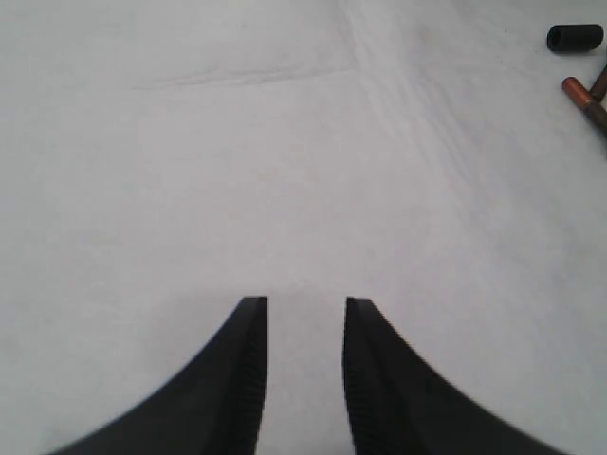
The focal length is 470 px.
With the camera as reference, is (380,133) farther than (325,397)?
Yes

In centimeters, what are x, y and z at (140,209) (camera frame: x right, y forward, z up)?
(-7.9, 22.6, -0.1)

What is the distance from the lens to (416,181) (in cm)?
25.2

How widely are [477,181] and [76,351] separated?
0.21 m

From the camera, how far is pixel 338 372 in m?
0.19

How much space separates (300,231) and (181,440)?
168mm

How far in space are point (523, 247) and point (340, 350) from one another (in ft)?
0.35

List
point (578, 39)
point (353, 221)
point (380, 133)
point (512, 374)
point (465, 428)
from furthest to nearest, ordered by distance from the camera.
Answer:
point (578, 39) > point (380, 133) > point (353, 221) > point (512, 374) > point (465, 428)

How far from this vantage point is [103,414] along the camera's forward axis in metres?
0.17

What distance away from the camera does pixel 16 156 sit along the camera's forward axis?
0.24 metres

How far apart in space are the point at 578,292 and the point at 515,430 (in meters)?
0.18

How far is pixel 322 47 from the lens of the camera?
1.031ft

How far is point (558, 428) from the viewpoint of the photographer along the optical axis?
0.18 meters

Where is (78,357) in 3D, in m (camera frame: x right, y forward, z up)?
(-0.087, 0.183, -0.058)

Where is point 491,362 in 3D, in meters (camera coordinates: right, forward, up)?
(0.078, 0.196, -0.065)

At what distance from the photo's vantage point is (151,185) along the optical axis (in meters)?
0.23

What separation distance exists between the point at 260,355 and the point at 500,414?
0.13 meters

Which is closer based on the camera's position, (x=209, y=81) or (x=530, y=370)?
(x=530, y=370)

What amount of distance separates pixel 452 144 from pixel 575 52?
0.15 meters

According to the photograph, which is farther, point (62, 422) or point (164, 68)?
point (164, 68)

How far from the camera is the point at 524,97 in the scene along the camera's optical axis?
302 millimetres

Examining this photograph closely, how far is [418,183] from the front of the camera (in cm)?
25.1

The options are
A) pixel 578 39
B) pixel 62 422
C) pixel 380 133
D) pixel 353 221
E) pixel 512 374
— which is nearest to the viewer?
pixel 62 422
